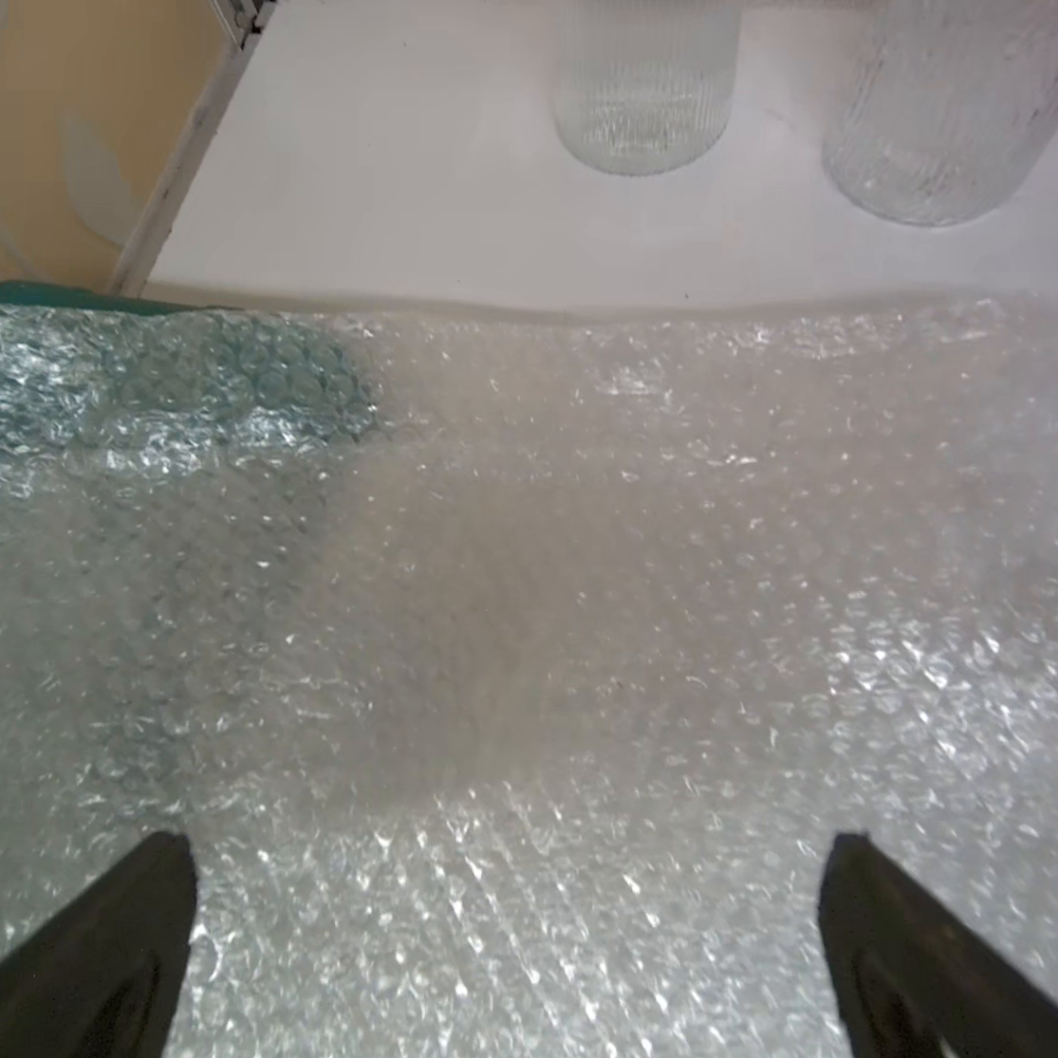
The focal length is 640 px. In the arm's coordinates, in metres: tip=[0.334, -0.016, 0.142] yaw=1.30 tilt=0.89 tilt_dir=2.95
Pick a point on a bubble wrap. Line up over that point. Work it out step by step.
Bubble wrap: pixel (506, 620)
Where the gripper would land: (543, 834)
Gap right in the picture ≈ -0.012 m
Gap up in the picture ≈ 0.064 m
Picture right, in the arm's axes = (cos(yaw), sin(yaw)) = (cos(1.30), sin(1.30)) = (0.267, 0.964)
Picture up, in the arm's axes = (-sin(yaw), cos(yaw)) = (-0.964, 0.267)
Move = gap right × picture right + gap up × picture up = -0.012 × (0.267, 0.964) + 0.064 × (-0.964, 0.267) = (-0.065, 0.006) m
Goal = tip + move = (0.334, -0.016) + (-0.065, 0.006) = (0.269, -0.010) m
Length of the move = √((-0.065)² + 0.006²) = 0.065 m
Lined up before the move (within 0.02 m)? 0.065 ≥ 0.02, so no
